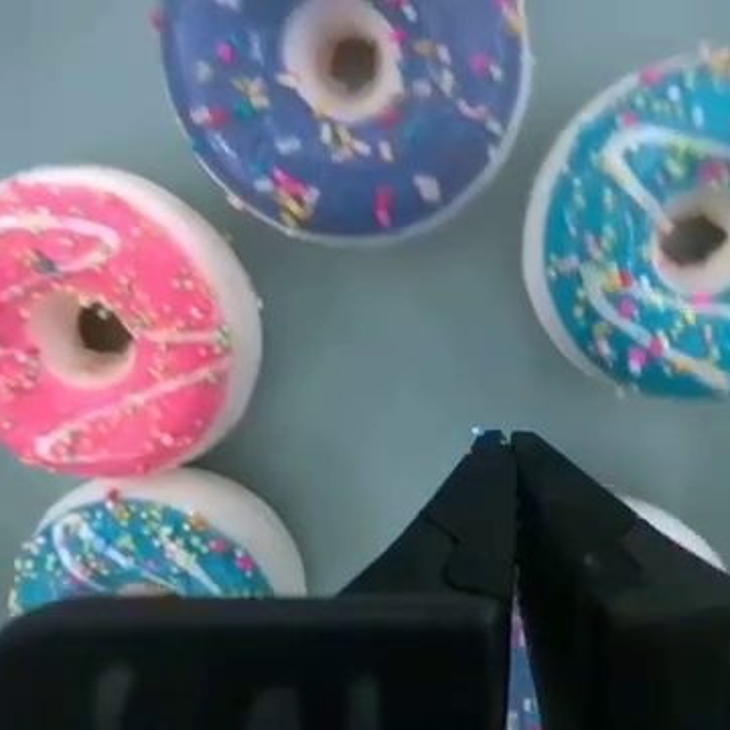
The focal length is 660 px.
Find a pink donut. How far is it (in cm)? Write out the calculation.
Pixel: (90, 333)
Endpoints: (87, 169), (87, 475)
Span in the image = 475 − 169 = 306 px
Actual span ≈ 4.4 cm
Depth = focal length × actual span ÷ span in the image = 660 × 4.4 ÷ 306 = 9.5 cm
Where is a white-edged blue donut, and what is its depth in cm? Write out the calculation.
Pixel: (351, 98)
Endpoints: (181, 121), (520, 121)
Span in the image = 520 − 181 = 339 px
Actual span ≈ 4.3 cm
Depth = focal length × actual span ÷ span in the image = 660 × 4.3 ÷ 339 = 8.4 cm
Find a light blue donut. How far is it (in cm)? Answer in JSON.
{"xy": [706, 134], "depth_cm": 8.3}
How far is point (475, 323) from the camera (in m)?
0.109
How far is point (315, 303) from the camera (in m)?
0.107
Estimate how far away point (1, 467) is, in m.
0.113
